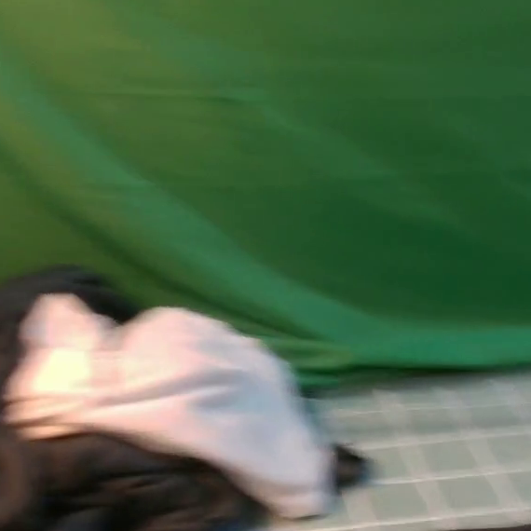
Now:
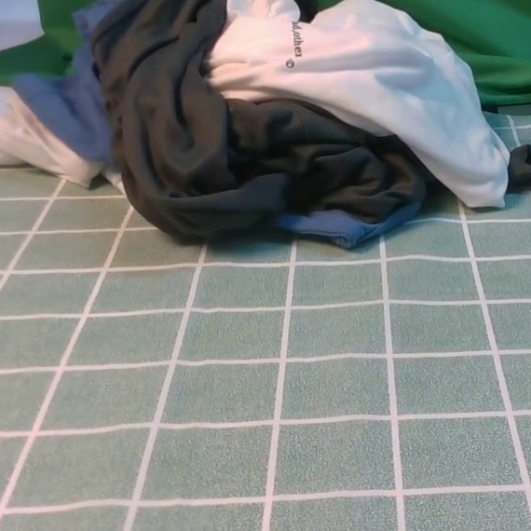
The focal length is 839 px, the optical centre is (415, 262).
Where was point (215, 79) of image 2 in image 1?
[22, 417]
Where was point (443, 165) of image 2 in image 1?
[260, 482]
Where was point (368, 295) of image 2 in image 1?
out of view
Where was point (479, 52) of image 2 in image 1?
[296, 339]
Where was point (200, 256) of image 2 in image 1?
out of view
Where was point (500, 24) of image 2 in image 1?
[315, 313]
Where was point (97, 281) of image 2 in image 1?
out of view
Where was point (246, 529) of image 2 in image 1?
out of view
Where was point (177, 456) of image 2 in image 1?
out of view
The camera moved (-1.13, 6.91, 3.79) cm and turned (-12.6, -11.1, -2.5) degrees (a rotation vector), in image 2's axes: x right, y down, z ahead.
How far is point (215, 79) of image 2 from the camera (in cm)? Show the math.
In image 1: (22, 417)
Lens distortion: small
Corrected for the turn = (22, 417) rotated by (12.6, 11.1, 2.5) degrees = (208, 214)
Parallax in y = 214 - 79 = 135 px
Pixels from centre = 214 - 262 = -48 px
Depth = (focal length * move down - pixels from centre * move ahead) / parallax = (839 * 6.91 - (-48) * 3.79) / 135 = (5797.49 - (-181.92)) / 135 = 5979.41 / 135 = 44.3 cm
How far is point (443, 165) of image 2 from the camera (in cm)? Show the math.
In image 1: (260, 482)
Lens distortion: small
Corrected for the turn = (260, 482) rotated by (12.6, 11.1, 2.5) degrees = (422, 287)
Parallax in y = 287 - 165 = 122 px
Pixels from centre = 287 - 262 = 25 px
Depth = (focal length * move down - pixels from centre * move ahead) / parallax = (839 * 6.91 - 25 * 3.79) / 122 = (5797.49 - 94.75) / 122 = 5702.74 / 122 = 46.7 cm
